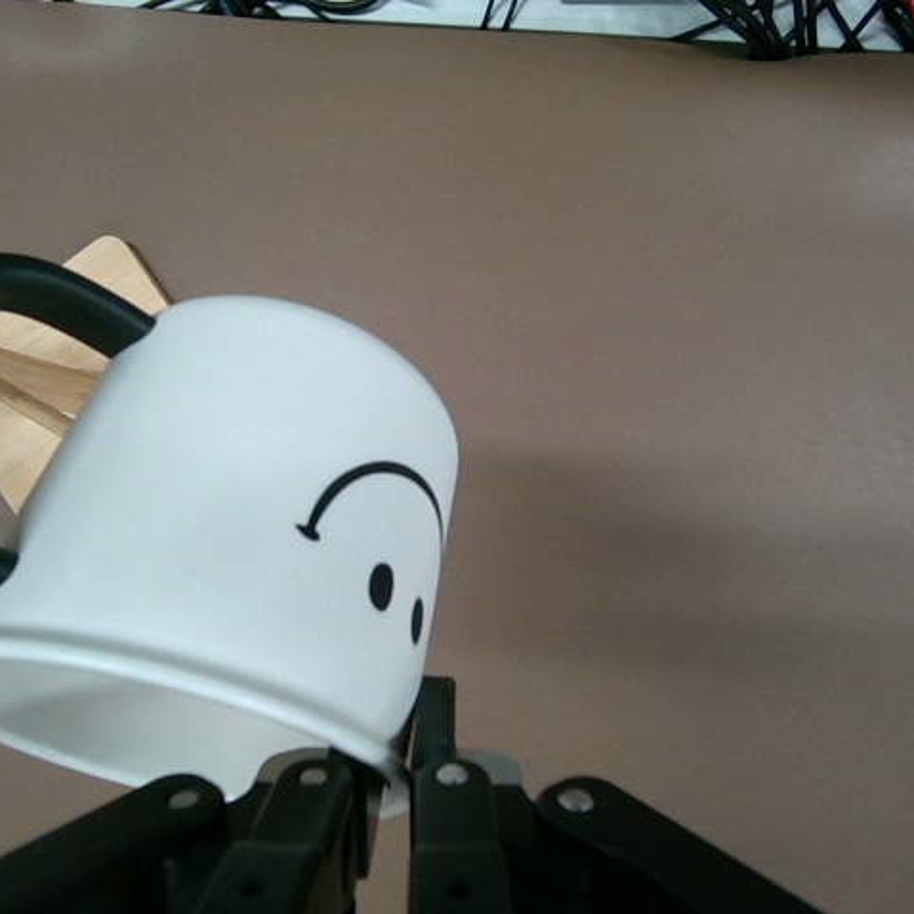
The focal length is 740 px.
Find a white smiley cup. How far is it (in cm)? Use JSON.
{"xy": [205, 602], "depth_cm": 11.2}
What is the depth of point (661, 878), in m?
0.093
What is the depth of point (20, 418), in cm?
48.2
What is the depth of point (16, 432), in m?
0.482
